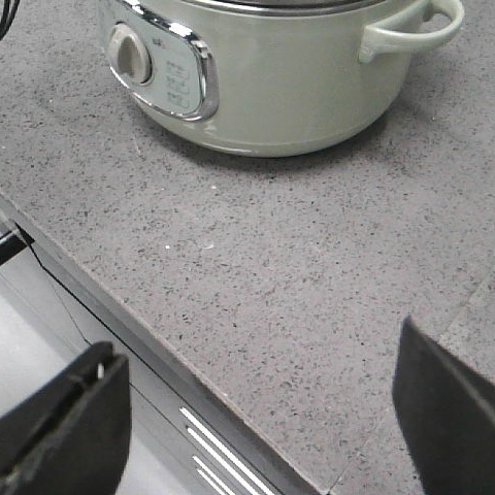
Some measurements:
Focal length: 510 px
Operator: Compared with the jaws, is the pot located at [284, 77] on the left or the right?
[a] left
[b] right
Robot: b
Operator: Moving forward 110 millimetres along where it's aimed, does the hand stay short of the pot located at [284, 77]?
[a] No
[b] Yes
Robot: b
